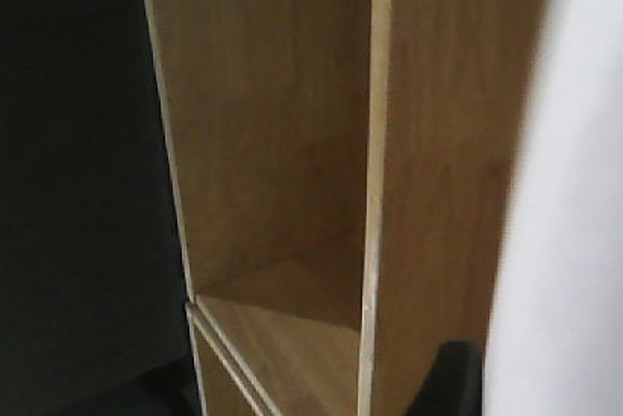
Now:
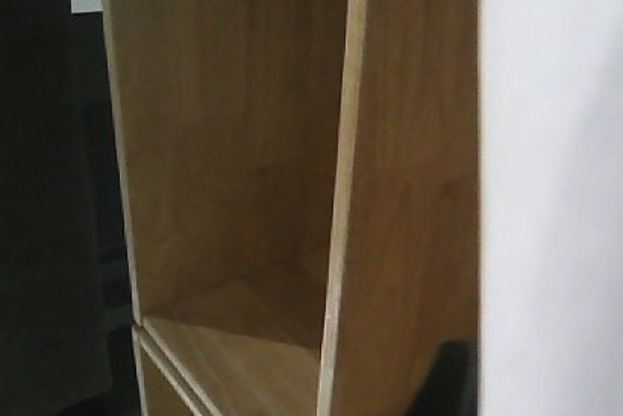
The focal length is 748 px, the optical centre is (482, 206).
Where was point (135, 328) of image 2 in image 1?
[189, 306]
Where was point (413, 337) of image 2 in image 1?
[458, 329]
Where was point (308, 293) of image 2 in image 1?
[361, 272]
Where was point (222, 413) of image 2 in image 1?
[270, 396]
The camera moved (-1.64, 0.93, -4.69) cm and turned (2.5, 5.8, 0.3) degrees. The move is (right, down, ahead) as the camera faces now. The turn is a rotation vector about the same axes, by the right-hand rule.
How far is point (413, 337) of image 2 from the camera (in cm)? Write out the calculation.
Match in image 1: (458, 329)
Lens distortion: small
Corrected for the turn = (458, 329) rotated by (-2.5, -5.8, -0.3) degrees = (382, 364)
Disparity in x = 382 − 413 = -31 px
Pixels from centre = 382 − 482 = -100 px
Depth = (focal length × move right − pixels from centre × move ahead) ÷ disparity = (748 × (-1.64) − (-100) × (-4.69)) ÷ (-31) = (-1226.72 − 469) ÷ (-31) = -1695.72 ÷ (-31) = 54.7 cm
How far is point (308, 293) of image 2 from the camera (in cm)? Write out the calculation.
Match in image 1: (361, 272)
Lens distortion: small
Corrected for the turn = (361, 272) rotated by (-2.5, -5.8, -0.3) degrees = (281, 308)
Disparity in x = 281 − 308 = -27 px
Pixels from centre = 281 − 482 = -201 px
Depth = (focal length × move right − pixels from centre × move ahead) ÷ disparity = (748 × (-1.64) − (-201) × (-4.69)) ÷ (-27) = (-1226.72 − 942.69) ÷ (-27) = -2169.41 ÷ (-27) = 80.3 cm
